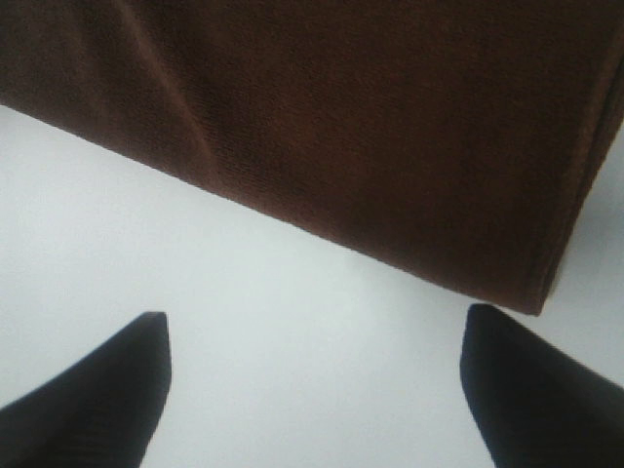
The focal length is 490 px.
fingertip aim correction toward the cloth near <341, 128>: Right: 12 millimetres / up: 39 millimetres.
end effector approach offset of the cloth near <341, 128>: 79 millimetres.
